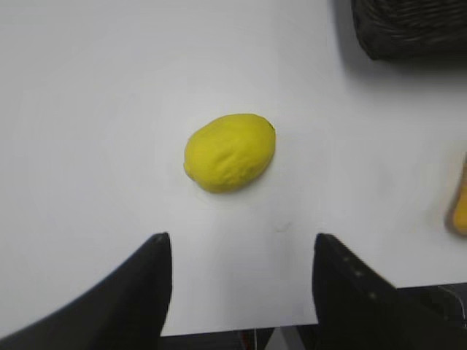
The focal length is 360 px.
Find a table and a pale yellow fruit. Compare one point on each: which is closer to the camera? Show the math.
Table: pixel (87, 109), depth: about 36.7 cm
Pale yellow fruit: pixel (230, 153), depth: about 29.3 cm
Compare the depths: 29.3 < 36.7
Closer: pale yellow fruit
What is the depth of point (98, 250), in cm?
34.8
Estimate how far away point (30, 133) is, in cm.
36.6
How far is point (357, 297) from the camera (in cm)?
8.2
